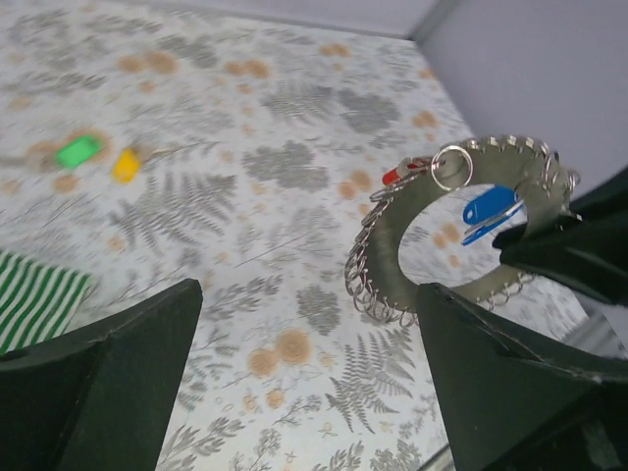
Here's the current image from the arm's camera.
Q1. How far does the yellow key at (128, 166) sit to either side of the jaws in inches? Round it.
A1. 8 inches to the left

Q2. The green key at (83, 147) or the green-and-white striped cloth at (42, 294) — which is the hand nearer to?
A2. The green-and-white striped cloth

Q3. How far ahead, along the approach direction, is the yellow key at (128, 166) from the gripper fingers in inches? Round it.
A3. 10 inches

